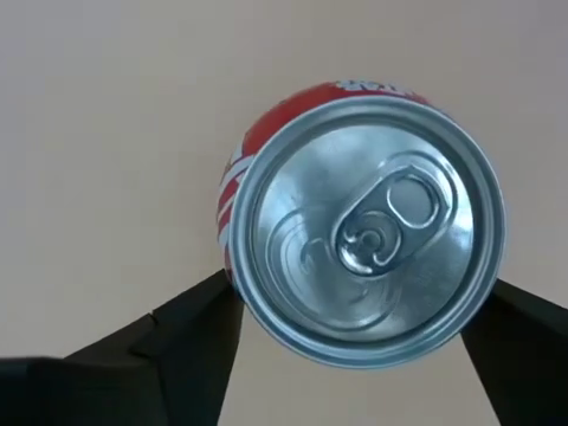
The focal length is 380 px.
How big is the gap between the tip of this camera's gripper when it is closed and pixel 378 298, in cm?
2.9

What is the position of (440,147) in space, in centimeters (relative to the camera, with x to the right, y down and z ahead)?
(3.2, -1.3, 7.6)

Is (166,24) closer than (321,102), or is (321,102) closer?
(321,102)

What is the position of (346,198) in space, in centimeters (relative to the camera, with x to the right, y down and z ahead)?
(1.3, -0.3, 7.8)

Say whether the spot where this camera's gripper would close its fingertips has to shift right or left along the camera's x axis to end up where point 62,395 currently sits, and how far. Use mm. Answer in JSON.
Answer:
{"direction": "left", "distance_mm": 42}

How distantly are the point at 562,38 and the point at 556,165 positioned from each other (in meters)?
0.06

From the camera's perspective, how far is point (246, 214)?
0.259 feet

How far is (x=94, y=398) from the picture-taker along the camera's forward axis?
0.05 m

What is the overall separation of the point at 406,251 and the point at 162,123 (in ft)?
0.46

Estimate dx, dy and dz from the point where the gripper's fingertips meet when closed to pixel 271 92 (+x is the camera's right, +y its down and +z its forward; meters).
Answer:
(-0.024, -0.077, 0.073)

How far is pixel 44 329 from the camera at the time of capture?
190mm

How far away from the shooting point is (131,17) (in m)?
0.18

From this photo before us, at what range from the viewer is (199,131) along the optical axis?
0.18 m

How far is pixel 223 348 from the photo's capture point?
3.54 inches

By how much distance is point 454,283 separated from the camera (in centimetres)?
7.8

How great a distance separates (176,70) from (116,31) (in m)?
0.03

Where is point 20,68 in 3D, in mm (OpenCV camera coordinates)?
(-116, -64, 178)

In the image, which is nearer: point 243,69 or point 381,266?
point 381,266

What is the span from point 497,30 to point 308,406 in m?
0.21

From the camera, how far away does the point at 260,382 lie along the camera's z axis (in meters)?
0.20

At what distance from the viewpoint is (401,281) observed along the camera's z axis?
0.08 meters

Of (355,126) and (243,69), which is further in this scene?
(243,69)

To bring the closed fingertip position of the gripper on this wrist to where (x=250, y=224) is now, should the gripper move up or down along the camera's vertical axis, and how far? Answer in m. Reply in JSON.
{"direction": "up", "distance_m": 0.018}

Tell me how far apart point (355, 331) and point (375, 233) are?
22 mm

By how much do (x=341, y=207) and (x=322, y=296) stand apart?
19 mm
